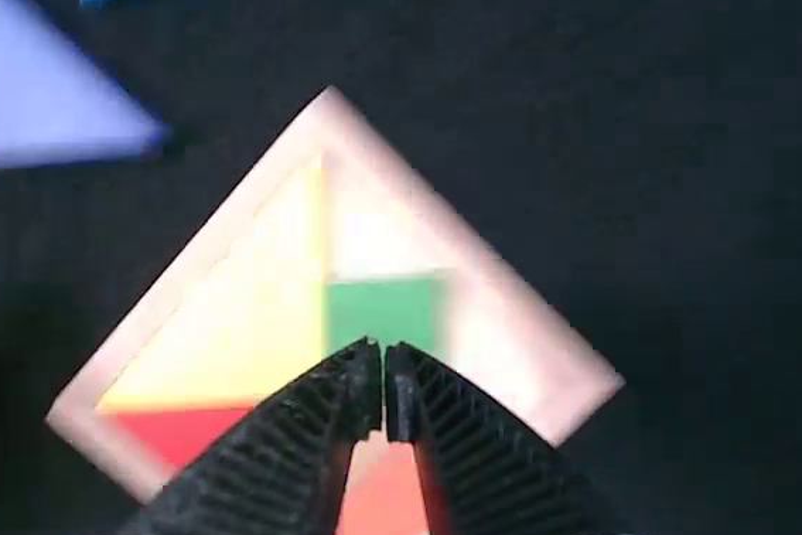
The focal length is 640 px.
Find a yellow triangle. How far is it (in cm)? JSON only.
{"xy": [243, 334], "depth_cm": 18.8}
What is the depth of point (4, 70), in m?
0.170
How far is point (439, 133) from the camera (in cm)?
18.2
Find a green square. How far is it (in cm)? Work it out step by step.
Pixel: (392, 310)
Edge pixels: (327, 312), (441, 315)
Size in pixels = sqrt((441 - 327)^2 + (315 - 312)^2) = 114 px
Actual size ≈ 3.4 cm
Depth = focal length * actual size / size in pixels = 640 * 3.4 / 114 = 19.1 cm
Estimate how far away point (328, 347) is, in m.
0.190
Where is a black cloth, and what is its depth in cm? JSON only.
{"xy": [649, 118], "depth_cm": 18.2}
